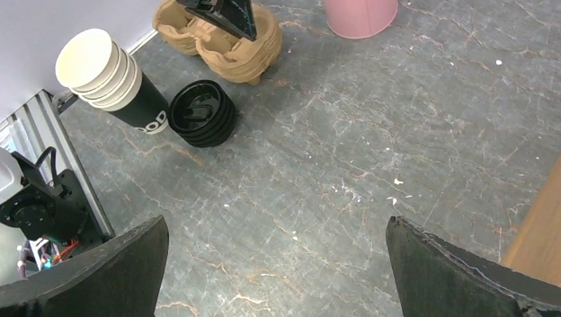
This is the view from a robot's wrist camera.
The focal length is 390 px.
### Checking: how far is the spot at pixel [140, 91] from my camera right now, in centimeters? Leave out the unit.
54.6

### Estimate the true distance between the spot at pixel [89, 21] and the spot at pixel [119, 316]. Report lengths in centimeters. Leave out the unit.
74.9

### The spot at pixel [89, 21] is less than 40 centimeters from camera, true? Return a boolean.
False

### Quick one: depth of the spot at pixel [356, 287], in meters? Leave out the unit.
0.438

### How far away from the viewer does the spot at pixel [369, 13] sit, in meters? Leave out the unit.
0.537

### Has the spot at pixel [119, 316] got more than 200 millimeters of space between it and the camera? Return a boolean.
False

